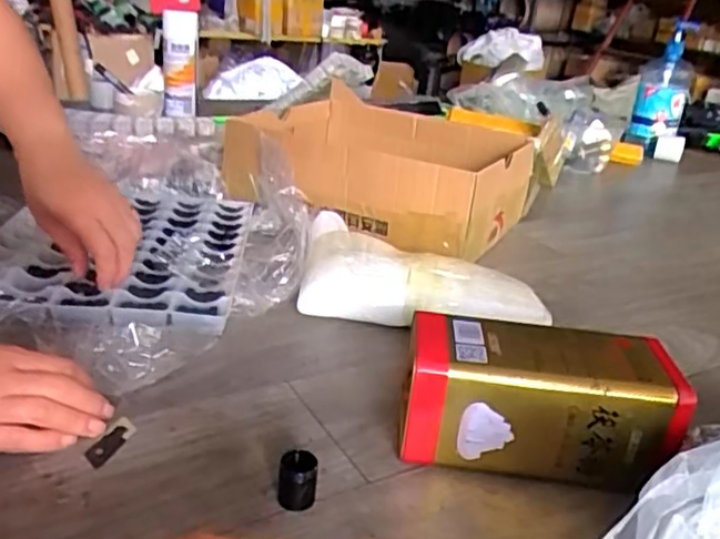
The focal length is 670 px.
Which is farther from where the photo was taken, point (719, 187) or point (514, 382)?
point (719, 187)

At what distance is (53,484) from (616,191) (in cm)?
99.0

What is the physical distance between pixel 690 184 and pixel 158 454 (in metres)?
1.08

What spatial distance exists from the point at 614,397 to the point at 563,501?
7.4 cm

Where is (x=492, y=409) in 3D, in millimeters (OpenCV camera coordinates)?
(81, 86, 409)

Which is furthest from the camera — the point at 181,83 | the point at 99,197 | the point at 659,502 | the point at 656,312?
the point at 181,83

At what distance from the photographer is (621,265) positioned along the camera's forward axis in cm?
80.8

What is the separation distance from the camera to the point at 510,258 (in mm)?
769

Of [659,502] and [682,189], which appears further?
[682,189]

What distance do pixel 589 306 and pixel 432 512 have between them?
37.2 cm

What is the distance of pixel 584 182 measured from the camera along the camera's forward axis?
3.816 ft

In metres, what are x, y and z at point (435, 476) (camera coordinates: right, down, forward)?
(0.048, 0.133, 0.427)

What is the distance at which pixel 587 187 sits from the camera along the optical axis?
3.674 feet

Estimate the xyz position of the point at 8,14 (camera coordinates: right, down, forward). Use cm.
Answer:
(-31.3, -22.6, 60.0)

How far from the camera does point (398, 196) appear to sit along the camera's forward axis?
73.2 cm

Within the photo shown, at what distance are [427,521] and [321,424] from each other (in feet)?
0.35

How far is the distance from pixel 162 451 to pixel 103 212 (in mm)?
223

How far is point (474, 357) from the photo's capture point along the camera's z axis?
0.42 metres

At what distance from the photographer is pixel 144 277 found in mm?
596

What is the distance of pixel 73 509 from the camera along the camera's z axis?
0.38m

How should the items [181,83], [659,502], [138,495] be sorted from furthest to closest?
[181,83], [138,495], [659,502]

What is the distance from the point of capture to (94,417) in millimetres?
434

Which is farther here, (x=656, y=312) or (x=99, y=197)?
(x=656, y=312)
